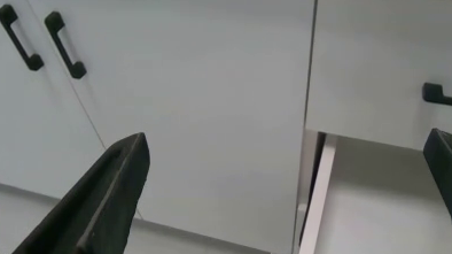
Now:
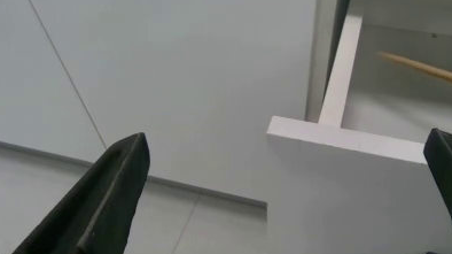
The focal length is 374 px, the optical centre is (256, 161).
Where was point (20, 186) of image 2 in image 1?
hidden
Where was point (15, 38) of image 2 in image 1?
[69, 133]
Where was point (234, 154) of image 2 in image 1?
[240, 218]
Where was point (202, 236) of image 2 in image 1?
out of view
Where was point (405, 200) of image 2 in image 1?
out of view
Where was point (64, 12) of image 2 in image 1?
[113, 124]
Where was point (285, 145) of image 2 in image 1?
out of view
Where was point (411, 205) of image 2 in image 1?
out of view
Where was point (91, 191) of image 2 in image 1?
on the gripper
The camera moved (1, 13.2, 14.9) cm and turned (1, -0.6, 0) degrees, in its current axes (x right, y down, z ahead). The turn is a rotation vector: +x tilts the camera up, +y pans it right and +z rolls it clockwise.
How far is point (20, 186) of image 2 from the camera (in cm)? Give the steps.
Match in image 1: hidden, so can't triangulate
Estimated depth ≈ 75.3 cm
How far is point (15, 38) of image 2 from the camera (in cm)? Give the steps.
Match in image 1: (69, 133)
Lens distortion: small
With the camera's turn undone = (69, 133) rotated by (-1, 0.6, 0) degrees = (74, 140)
Parallax in y = 140 - 38 = 102 px
Pixels from centre = 140 - 161 = -21 px
Depth = (focal length · move down - pixels from centre · move ahead) / parallax = (374 · 13.2 - (-21) · 14.9) / 102 = (4936.8 - (-312.9)) / 102 = 5249.7 / 102 = 51.5 cm
